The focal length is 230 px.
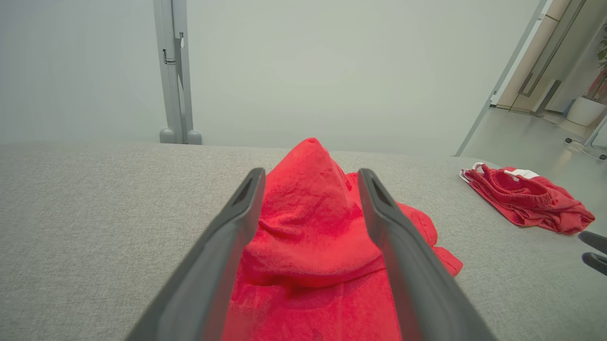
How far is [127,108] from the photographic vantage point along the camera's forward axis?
57.8 cm

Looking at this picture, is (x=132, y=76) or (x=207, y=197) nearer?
(x=207, y=197)

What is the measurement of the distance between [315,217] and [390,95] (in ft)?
2.033

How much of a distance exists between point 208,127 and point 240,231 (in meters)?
0.644

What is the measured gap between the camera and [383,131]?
2.485ft

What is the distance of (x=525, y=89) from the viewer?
2.996 meters

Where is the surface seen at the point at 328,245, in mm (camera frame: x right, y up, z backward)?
(20, -65, -184)

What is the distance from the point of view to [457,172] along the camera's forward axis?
1.513ft

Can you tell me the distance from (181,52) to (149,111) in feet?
0.575

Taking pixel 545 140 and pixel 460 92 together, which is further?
pixel 545 140

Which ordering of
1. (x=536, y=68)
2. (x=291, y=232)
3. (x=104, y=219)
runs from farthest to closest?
(x=536, y=68)
(x=104, y=219)
(x=291, y=232)

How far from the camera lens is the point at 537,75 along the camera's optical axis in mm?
2882

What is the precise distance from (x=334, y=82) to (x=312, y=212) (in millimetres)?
542

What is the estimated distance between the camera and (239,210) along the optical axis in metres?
0.078

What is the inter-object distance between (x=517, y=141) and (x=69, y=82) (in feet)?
11.265

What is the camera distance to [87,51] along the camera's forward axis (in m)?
0.495

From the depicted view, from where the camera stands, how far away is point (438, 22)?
59.5 centimetres

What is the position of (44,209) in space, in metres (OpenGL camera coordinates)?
(-0.256, -0.046, -0.216)

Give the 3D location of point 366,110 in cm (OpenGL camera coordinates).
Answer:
(19.2, 16.2, -70.6)

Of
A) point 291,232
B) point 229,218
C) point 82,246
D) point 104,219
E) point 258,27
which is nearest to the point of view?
point 229,218

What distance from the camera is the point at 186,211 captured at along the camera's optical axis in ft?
0.799

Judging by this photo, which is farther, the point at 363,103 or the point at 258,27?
the point at 363,103
